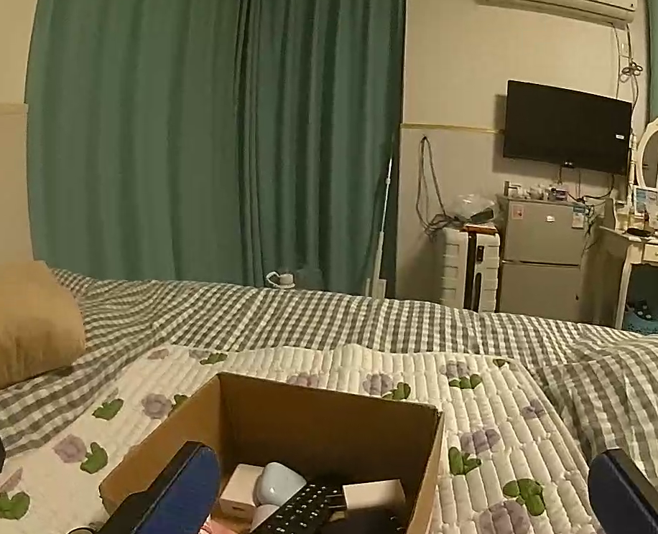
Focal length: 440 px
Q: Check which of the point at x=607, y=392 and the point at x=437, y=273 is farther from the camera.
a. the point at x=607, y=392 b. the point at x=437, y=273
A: b
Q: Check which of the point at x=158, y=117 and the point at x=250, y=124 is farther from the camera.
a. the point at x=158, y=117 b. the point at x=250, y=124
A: b
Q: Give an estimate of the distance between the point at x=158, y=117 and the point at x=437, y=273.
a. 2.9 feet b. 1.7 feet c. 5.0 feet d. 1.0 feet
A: c
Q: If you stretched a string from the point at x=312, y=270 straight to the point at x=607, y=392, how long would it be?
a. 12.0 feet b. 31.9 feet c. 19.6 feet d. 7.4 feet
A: d
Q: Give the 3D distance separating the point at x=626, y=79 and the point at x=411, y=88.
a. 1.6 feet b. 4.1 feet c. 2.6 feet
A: b
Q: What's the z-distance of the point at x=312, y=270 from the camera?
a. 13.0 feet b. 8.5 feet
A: b
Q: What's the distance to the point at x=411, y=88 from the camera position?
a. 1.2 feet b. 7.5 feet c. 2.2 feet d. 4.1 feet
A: b
